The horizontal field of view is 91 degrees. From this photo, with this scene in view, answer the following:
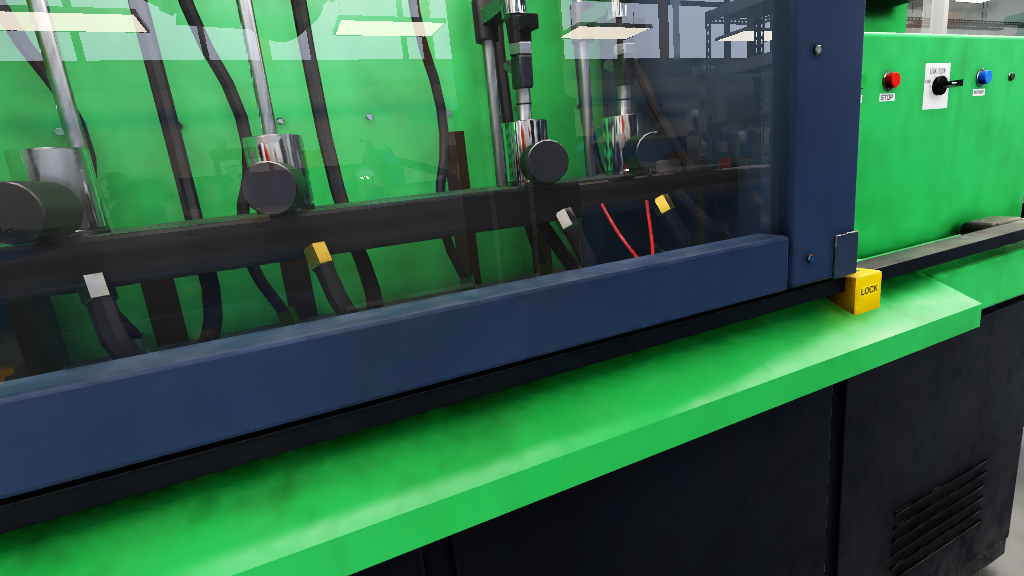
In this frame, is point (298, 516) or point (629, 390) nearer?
point (298, 516)

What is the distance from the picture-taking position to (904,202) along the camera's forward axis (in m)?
0.832

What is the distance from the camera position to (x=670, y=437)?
1.439 ft

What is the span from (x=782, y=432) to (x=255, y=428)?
68.1 centimetres

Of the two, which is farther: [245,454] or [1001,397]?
[1001,397]

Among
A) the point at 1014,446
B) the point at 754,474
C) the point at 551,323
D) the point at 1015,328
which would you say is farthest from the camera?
the point at 1014,446

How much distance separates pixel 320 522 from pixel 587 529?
0.359 metres

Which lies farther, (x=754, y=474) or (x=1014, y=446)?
(x=1014, y=446)

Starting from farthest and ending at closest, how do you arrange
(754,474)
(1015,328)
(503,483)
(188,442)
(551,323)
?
(1015,328) → (754,474) → (551,323) → (503,483) → (188,442)

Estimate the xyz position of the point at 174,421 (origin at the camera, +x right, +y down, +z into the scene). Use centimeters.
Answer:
(-21.1, 8.4, 31.6)

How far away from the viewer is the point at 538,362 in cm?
42.8

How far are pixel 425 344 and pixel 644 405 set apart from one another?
202mm

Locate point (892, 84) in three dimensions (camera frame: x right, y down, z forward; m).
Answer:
(0.567, -0.303, 0.752)

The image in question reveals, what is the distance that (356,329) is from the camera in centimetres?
35.4

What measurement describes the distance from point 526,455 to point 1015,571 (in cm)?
145.6

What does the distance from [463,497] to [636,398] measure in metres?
0.178

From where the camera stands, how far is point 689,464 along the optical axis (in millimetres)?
646

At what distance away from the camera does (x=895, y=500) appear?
88.1 cm

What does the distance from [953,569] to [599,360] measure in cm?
111.6

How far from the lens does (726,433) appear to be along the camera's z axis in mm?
667

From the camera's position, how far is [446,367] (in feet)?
1.273

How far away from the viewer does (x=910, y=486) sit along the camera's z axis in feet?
2.939

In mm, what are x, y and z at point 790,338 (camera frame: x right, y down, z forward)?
(298, 54, 540)
